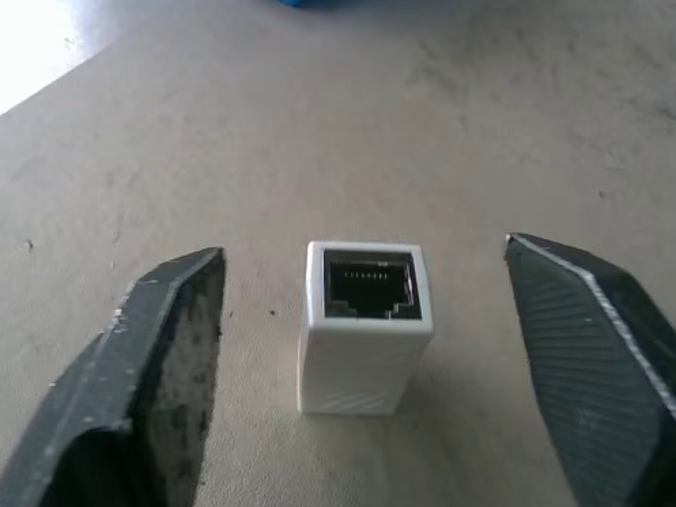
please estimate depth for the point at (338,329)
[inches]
approximately 3 in

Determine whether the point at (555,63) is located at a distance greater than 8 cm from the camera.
yes

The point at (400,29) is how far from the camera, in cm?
approximately 20 cm

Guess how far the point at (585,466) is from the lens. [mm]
approximately 76 mm

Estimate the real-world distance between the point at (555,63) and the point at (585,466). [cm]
approximately 16 cm

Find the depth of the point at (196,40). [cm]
approximately 18 cm

